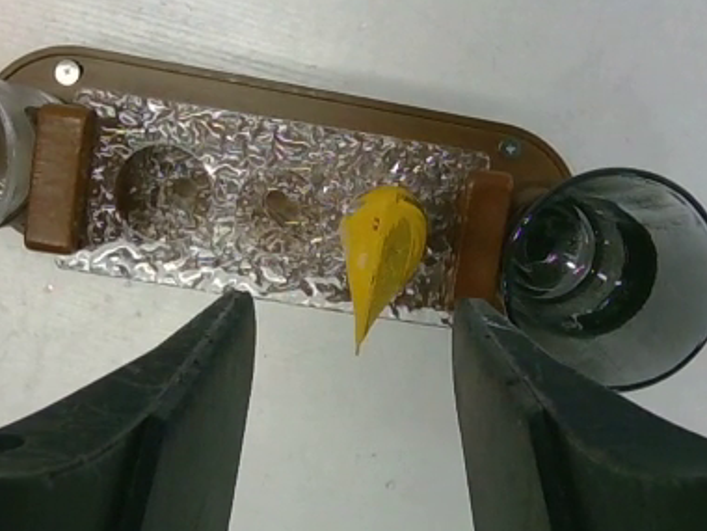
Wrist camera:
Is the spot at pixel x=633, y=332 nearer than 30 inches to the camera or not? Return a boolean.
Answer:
true
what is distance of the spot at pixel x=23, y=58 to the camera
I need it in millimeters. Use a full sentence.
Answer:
Along the camera's viewing axis, the spot at pixel x=23, y=58 is 351 millimeters out.
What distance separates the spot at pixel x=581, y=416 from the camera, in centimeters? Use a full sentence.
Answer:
The z-distance from the camera to the spot at pixel x=581, y=416 is 8.5 centimeters.
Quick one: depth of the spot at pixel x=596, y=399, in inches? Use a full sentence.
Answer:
From the lens, the spot at pixel x=596, y=399 is about 3.6 inches away.
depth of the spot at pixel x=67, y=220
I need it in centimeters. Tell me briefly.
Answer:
The depth of the spot at pixel x=67, y=220 is 28.8 centimeters.
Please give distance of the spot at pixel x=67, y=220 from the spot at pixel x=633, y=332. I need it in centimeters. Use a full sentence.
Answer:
The distance separating the spot at pixel x=67, y=220 and the spot at pixel x=633, y=332 is roughly 23.1 centimeters.
